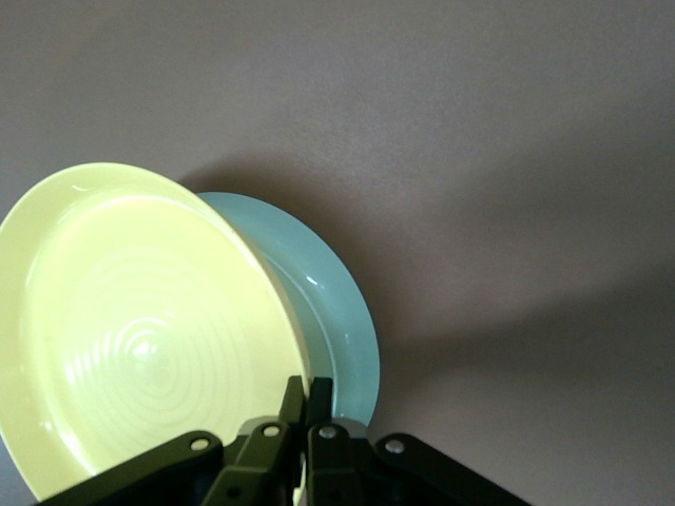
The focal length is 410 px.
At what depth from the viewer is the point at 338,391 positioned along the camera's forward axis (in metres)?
0.20

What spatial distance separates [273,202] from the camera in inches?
8.41

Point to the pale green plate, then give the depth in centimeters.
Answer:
[332, 306], 20.3 centimeters

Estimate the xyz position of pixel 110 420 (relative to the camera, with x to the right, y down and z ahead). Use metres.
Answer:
(-0.113, 0.082, 0.199)

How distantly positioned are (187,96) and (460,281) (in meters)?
0.17

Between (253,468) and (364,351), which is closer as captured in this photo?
(253,468)

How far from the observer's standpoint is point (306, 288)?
0.665 ft

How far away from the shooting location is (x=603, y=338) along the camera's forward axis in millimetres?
175

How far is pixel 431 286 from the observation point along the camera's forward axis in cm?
19.5

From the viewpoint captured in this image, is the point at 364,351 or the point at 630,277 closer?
the point at 630,277

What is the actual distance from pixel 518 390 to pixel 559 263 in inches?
2.49

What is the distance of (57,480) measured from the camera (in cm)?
19.8

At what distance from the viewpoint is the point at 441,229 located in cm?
18.9

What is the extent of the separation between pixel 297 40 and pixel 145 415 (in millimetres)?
194

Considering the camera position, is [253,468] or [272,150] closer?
[253,468]

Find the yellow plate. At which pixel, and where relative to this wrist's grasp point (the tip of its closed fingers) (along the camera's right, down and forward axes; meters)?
(138, 328), offset (-0.081, -0.026, 0.022)

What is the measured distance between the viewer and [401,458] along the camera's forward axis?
0.342 ft

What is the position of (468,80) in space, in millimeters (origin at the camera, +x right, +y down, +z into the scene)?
(55, -75, 174)

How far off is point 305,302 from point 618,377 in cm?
14.3
